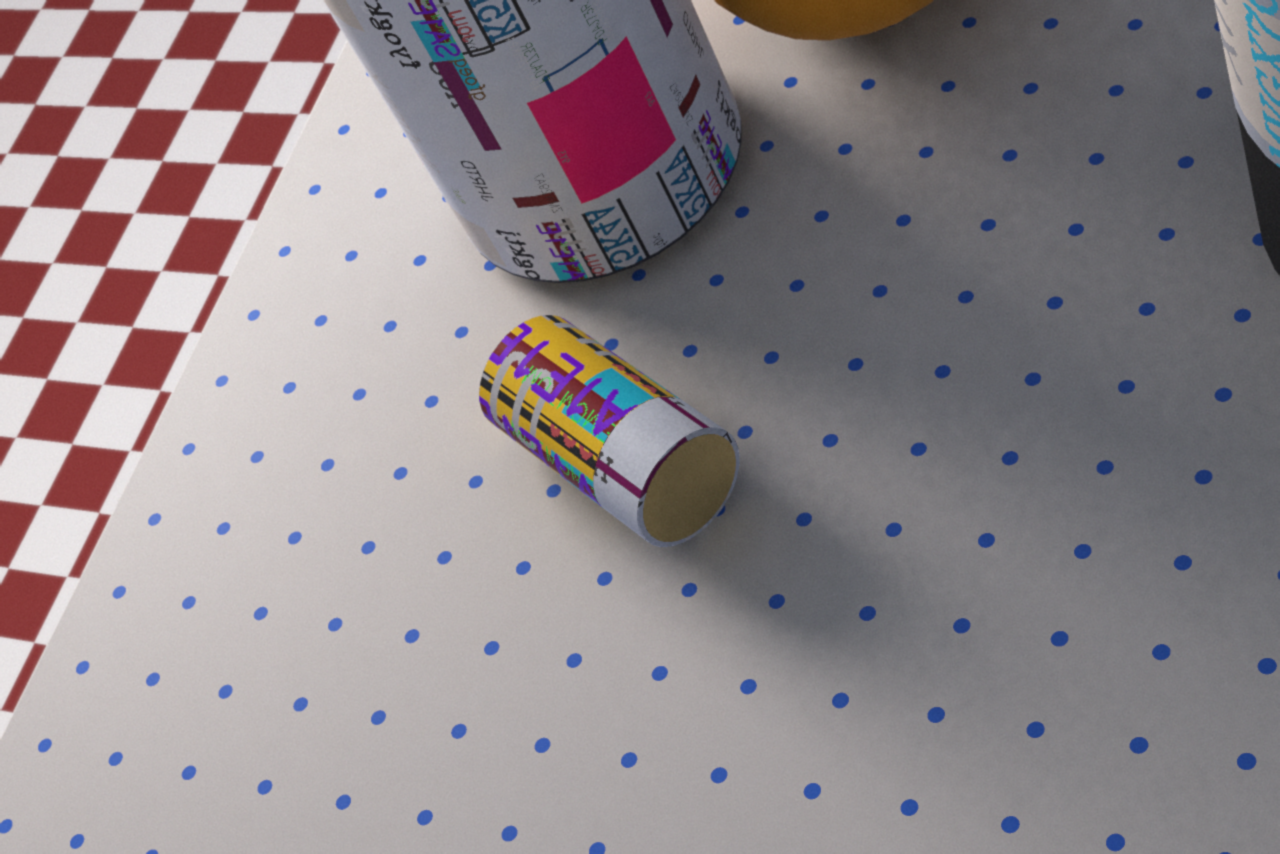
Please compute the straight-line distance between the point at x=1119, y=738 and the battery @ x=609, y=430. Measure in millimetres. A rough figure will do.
111mm
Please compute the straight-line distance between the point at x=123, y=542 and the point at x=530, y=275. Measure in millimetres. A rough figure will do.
105mm
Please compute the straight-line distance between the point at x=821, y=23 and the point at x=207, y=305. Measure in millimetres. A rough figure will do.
1091mm
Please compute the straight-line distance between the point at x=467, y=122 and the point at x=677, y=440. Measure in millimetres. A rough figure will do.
78mm
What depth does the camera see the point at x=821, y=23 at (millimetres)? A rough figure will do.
493mm
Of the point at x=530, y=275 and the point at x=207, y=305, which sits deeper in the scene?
The point at x=207, y=305
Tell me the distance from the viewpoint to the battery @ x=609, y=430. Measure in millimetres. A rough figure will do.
447mm
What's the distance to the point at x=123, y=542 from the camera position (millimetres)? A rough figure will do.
507mm
